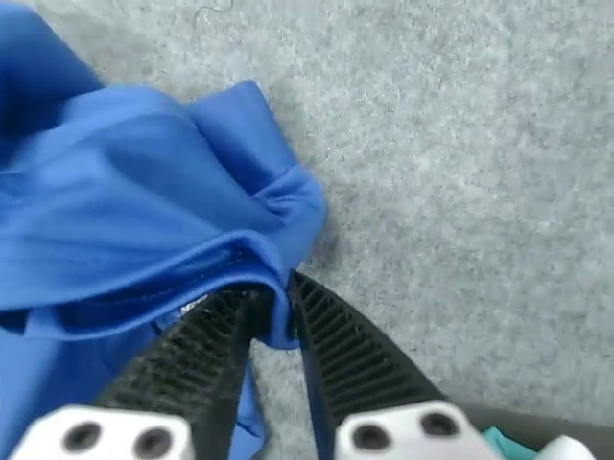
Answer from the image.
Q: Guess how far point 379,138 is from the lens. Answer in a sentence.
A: In this image, the depth of point 379,138 is roughly 0.174 meters.
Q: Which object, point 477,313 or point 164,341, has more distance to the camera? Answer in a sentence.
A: In this photo, of point 477,313 and point 164,341, the more distant one is point 477,313.
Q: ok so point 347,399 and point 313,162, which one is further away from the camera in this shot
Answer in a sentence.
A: Between point 347,399 and point 313,162, the more distant from the lens is point 313,162.
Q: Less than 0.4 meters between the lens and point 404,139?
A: yes
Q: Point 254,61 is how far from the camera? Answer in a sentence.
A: As far as I can tell, point 254,61 is 0.173 meters from the camera.
